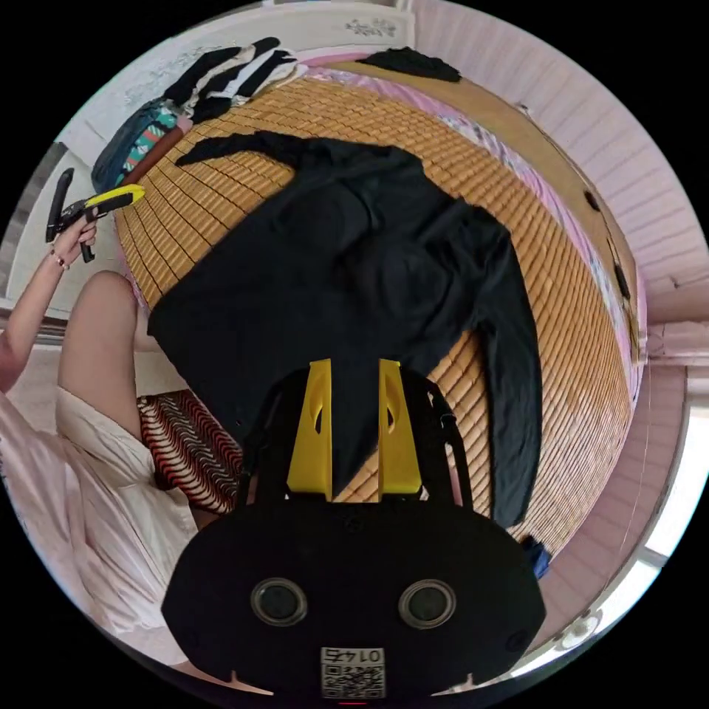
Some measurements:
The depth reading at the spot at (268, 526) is 4.2 cm.
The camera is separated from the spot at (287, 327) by 25.7 cm.
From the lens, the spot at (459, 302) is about 27.0 cm away.
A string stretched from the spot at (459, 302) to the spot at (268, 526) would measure 31.4 cm.
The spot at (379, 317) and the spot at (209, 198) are 39.4 cm apart.
